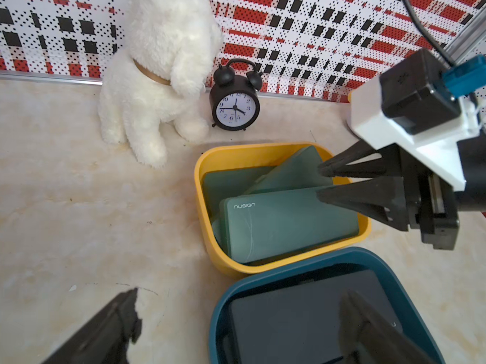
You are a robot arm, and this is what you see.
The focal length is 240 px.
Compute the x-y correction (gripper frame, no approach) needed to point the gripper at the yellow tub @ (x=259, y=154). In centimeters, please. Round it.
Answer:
right 4 centimeters; down 7 centimeters
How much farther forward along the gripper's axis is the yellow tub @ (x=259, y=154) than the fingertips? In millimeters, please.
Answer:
278 millimeters
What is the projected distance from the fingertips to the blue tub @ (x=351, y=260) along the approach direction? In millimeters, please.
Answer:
164 millimeters
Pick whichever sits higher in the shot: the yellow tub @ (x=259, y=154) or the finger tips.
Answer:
the yellow tub @ (x=259, y=154)
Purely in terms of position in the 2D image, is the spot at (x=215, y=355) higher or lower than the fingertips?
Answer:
lower
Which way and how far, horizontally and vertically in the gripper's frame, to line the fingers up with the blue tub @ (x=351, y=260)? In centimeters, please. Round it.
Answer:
right 15 centimeters; down 15 centimeters
